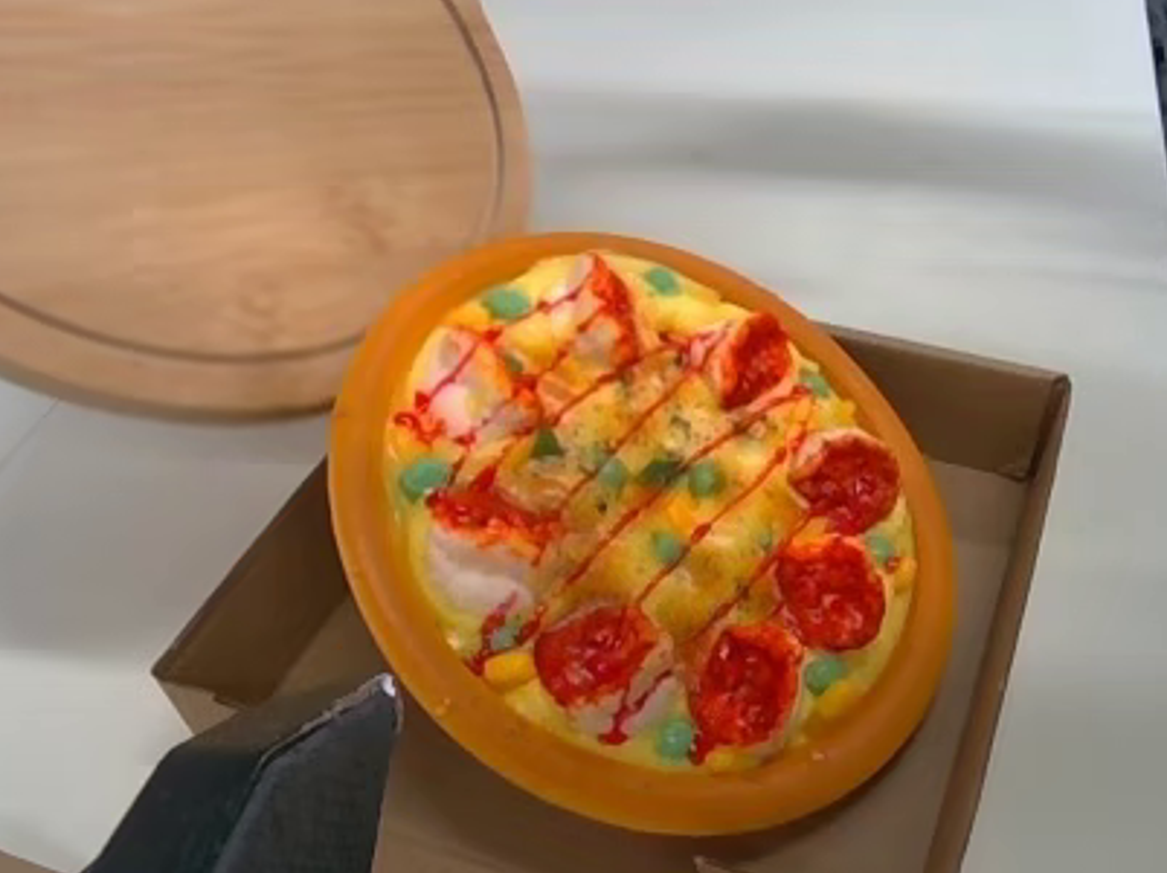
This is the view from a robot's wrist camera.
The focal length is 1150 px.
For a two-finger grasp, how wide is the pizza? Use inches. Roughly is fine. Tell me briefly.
About 6 inches across.
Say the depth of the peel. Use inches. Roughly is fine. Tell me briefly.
Around 11 inches.
